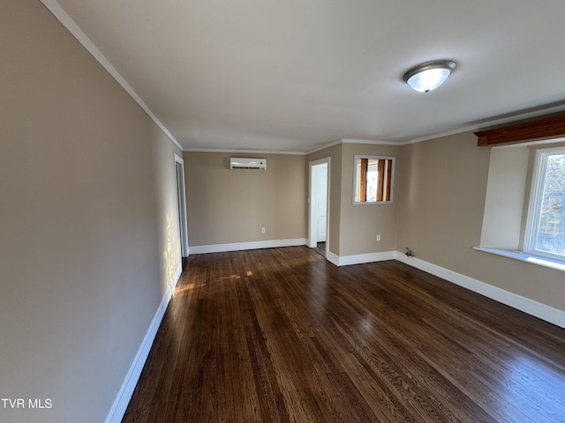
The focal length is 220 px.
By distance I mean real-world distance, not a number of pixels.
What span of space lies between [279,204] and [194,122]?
2.87 metres

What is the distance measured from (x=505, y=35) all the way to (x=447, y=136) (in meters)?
2.60

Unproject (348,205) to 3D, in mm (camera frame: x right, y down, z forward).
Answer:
(1202, -105, 4074)

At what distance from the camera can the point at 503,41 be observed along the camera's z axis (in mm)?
1241

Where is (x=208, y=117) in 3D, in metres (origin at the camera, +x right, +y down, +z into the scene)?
(-0.85, -1.09, 2.58)

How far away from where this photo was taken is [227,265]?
13.9 ft

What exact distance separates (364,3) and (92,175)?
1.62 meters

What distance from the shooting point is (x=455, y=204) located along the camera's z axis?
11.0ft

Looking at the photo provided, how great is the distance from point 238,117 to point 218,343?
241 centimetres

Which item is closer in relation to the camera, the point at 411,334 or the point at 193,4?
the point at 193,4

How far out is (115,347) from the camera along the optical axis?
1.44 metres

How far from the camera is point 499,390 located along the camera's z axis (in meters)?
1.64

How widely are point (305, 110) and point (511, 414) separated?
288cm

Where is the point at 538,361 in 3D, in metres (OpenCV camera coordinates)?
(2.17, 1.28, 1.90)

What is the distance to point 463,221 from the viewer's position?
326 cm

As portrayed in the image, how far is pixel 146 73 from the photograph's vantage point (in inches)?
63.2

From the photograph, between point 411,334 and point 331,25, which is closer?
point 331,25

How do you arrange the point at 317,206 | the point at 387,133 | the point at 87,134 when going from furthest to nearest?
the point at 317,206
the point at 387,133
the point at 87,134

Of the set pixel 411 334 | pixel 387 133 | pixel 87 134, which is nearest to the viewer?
pixel 87 134

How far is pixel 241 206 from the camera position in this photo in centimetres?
504

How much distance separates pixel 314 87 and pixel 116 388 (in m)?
2.55

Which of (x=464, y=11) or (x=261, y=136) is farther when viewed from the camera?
(x=261, y=136)

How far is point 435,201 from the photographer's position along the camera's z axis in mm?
3648
